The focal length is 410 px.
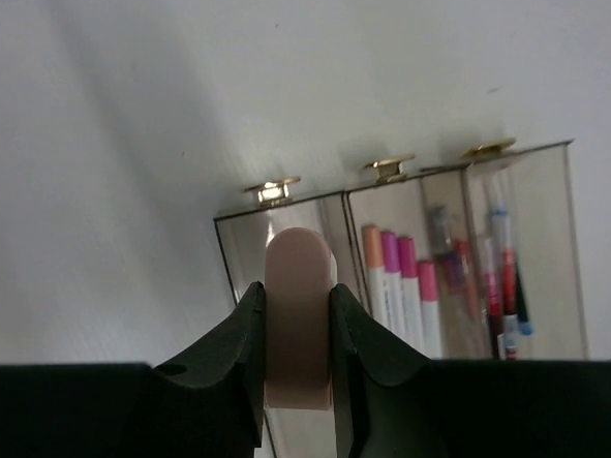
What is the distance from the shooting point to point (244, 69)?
11.31 inches

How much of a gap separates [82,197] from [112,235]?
0.103 feet

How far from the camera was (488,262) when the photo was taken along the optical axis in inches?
12.99

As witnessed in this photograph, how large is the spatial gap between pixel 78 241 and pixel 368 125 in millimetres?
223

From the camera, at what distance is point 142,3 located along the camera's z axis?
10.67 inches

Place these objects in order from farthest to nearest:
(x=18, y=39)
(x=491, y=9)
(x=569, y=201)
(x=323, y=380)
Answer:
(x=569, y=201)
(x=491, y=9)
(x=18, y=39)
(x=323, y=380)

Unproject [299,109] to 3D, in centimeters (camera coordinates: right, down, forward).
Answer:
(-0.5, -8.7, 29.7)

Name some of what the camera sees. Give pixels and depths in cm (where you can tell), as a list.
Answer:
- pinkish eraser (297, 263): 13.1 cm
- clear container (239, 255)

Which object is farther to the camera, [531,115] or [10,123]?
[531,115]

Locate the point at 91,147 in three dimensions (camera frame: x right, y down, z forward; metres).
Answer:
(-0.144, -0.055, 0.273)

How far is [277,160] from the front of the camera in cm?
29.7

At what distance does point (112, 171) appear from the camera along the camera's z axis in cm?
27.6

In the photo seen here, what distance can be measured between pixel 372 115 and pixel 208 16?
135 mm

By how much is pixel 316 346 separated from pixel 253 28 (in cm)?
24.2

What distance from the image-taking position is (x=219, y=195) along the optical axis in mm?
292

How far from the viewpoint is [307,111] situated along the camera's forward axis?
0.299 m

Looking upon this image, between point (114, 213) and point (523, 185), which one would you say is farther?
point (523, 185)

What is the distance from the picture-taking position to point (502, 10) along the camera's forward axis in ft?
1.053
